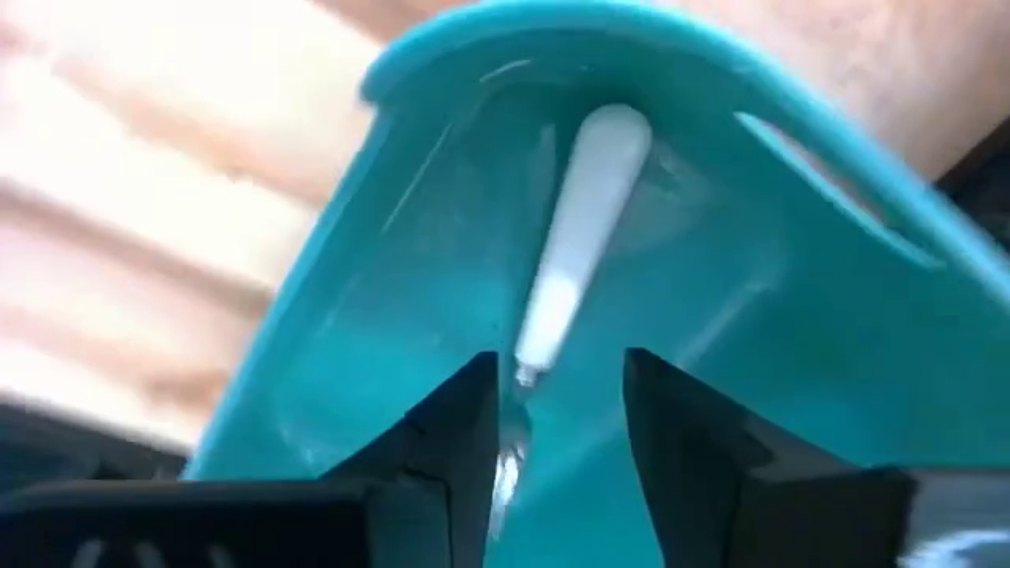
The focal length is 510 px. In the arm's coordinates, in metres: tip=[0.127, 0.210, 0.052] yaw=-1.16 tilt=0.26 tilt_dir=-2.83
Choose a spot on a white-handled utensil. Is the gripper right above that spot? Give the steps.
White-handled utensil: pixel (575, 221)
Spot straight below the gripper: (555, 243)
Offset right in the picture ≈ 0.005 m
Offset up in the picture ≈ 0.007 m
Picture right, in the arm's axes = (cos(yaw), sin(yaw)) = (cos(-1.16), sin(-1.16)) = (0.399, -0.917)
Picture up, in the arm's axes = (-sin(yaw), cos(yaw)) = (0.917, 0.399)
Move = offset right × picture right + offset up × picture up = 0.005 × (0.399, -0.917) + 0.007 × (0.917, 0.399) = (0.008, -0.002) m
Target = tip + move = (0.127, 0.210) + (0.008, -0.002) = (0.135, 0.208) m
Distance to move = √(0.008² + (-0.002)²) = 0.008 m
Lined up (within 0.02 m)? 0.008 < 0.02, so yes
